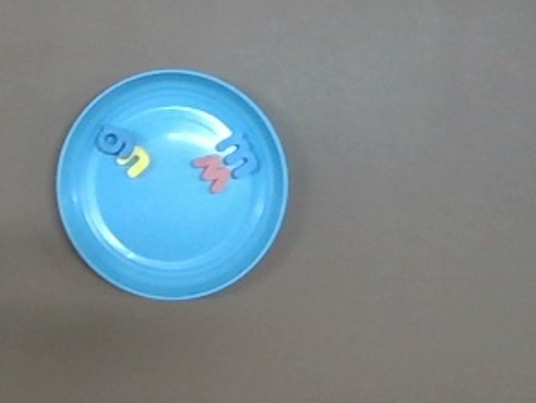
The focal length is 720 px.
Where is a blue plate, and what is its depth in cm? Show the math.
Pixel: (170, 167)
Endpoints: (56, 184), (287, 184)
Size in pixels = 287 - 56 = 231 px
Real size ~ 19.8 cm
Distance from the camera = focal length * real size / size in pixels = 720 * 19.8 / 231 = 61.7 cm
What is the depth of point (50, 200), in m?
0.636
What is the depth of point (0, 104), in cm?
63.3
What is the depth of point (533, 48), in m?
0.629
